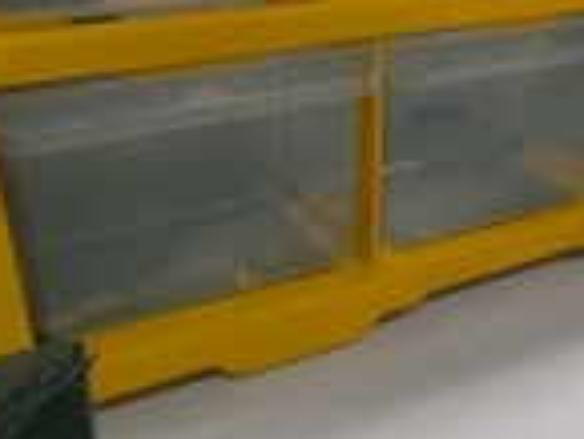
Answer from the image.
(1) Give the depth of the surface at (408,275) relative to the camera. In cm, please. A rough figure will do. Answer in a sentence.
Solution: The scene depth at the surface at (408,275) is 32 centimeters.
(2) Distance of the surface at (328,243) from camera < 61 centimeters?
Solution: yes
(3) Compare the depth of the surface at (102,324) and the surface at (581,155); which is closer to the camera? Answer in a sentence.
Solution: In the comparison between the surface at (102,324) and the surface at (581,155), the closer to the camera is the surface at (102,324).
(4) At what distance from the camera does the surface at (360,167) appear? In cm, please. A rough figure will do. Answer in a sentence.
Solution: The distance from the camera to the surface at (360,167) is 30 centimeters.
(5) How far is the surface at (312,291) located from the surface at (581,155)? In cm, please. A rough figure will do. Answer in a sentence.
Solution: The real-world distance between the surface at (312,291) and the surface at (581,155) is approximately 14 centimeters.
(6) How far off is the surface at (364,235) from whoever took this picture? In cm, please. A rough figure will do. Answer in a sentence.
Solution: The distance between the lens and the surface at (364,235) is 32 centimeters.
